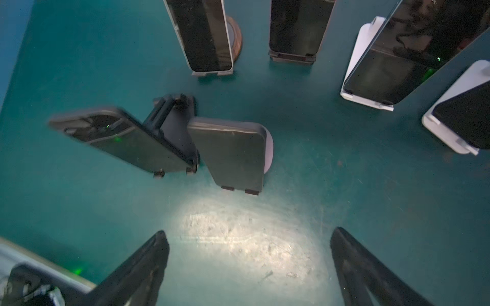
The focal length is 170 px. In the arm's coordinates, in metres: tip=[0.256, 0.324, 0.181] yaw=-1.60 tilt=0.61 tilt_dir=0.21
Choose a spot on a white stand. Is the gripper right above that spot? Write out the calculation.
White stand: pixel (368, 31)
Spot straight below the gripper: (263, 198)
Gap right in the picture ≈ 0.153 m
Gap up in the picture ≈ 0.226 m
Picture right, in the arm's axes = (cos(yaw), sin(yaw)) = (cos(-1.60), sin(-1.60)) = (-0.029, -1.000)
Picture up, in the arm's axes = (-sin(yaw), cos(yaw)) = (1.000, -0.029)
Move = gap right * picture right + gap up * picture up = 0.153 * (-0.029, -1.000) + 0.226 * (1.000, -0.029) = (0.222, -0.160) m
Goal = tip + move = (0.256, 0.324) + (0.222, -0.160) = (0.478, 0.164) m
Length of the move = sqrt(0.222^2 + (-0.160)^2) = 0.274 m
Lined up (within 0.02 m)? 0.274 >= 0.02, so no
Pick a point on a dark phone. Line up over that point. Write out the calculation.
Dark phone: pixel (298, 17)
Spot straight below the gripper: (263, 198)
Gap right in the picture ≈ 0.049 m
Gap up in the picture ≈ 0.211 m
Picture right, in the arm's axes = (cos(yaw), sin(yaw)) = (cos(-1.60), sin(-1.60)) = (-0.029, -1.000)
Picture up, in the arm's axes = (-sin(yaw), cos(yaw)) = (1.000, -0.029)
Move = gap right * picture right + gap up * picture up = 0.049 * (-0.029, -1.000) + 0.211 * (1.000, -0.029) = (0.210, -0.055) m
Goal = tip + move = (0.256, 0.324) + (0.210, -0.055) = (0.466, 0.269) m
Length of the move = sqrt(0.210^2 + (-0.055)^2) = 0.217 m
Already lined up (within 0.02 m)? 0.217 >= 0.02, so no
